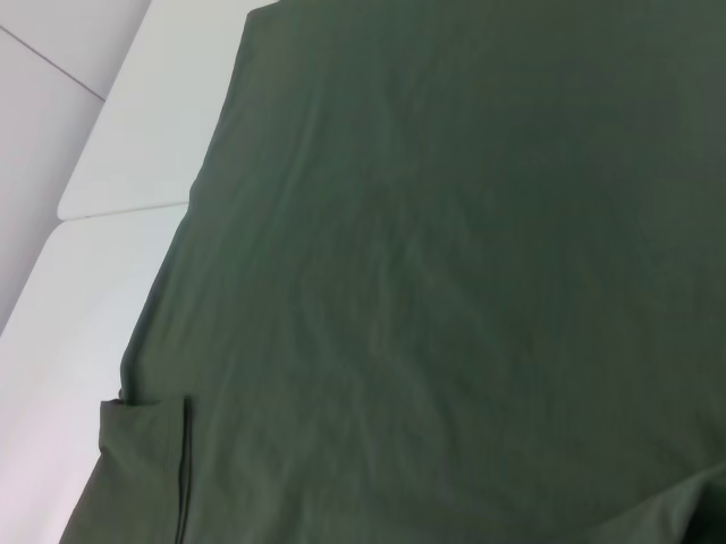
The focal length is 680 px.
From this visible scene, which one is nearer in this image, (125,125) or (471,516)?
(471,516)

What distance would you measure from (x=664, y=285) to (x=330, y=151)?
288 mm

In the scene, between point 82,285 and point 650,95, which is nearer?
point 650,95

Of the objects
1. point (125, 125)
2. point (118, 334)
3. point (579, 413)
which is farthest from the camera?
point (125, 125)

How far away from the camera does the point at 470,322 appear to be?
384mm

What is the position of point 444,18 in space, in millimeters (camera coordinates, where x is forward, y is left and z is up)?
(522, -56, 193)

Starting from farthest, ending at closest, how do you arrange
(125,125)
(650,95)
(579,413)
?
(125,125), (650,95), (579,413)

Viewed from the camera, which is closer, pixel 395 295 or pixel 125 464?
pixel 395 295

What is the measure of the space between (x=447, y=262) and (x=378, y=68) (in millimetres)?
209

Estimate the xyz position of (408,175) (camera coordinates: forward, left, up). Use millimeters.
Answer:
(469, -27, 68)

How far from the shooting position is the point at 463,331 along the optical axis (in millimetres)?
384

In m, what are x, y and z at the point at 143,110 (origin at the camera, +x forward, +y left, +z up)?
(0.799, 0.261, 0.190)

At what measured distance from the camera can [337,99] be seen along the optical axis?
0.563 meters

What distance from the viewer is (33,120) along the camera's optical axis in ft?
2.771

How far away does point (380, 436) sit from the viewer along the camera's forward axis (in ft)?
1.269

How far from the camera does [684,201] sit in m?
0.338

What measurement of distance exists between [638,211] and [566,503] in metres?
0.149

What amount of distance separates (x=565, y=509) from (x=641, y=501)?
1.31 inches

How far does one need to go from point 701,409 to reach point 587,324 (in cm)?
6.7

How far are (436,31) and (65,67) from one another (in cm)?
55.8

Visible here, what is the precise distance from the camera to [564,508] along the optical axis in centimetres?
30.8

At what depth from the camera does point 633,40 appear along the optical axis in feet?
1.316

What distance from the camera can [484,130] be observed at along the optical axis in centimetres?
44.3
